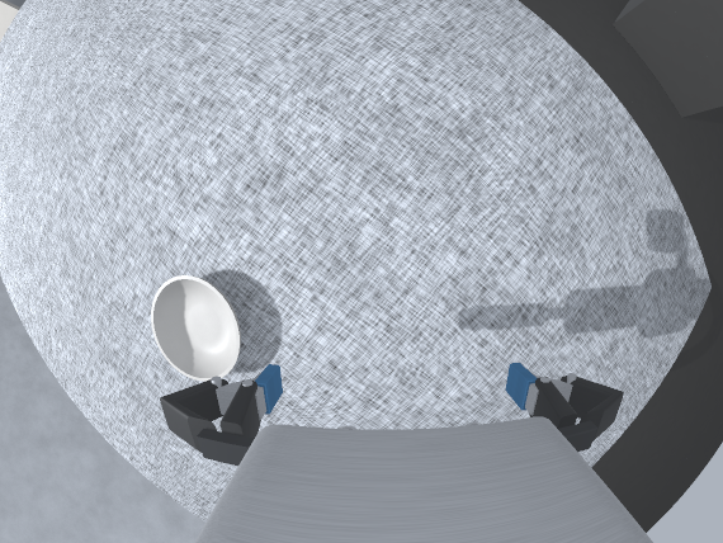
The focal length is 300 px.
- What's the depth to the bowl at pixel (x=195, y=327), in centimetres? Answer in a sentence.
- The camera is 23.1cm from the bowl at pixel (x=195, y=327).
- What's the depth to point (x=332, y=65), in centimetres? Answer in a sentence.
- The camera is 20.3cm from point (x=332, y=65).
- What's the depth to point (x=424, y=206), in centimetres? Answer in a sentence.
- The camera is 21.6cm from point (x=424, y=206).
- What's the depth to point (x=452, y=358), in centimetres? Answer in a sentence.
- The camera is 23.2cm from point (x=452, y=358).
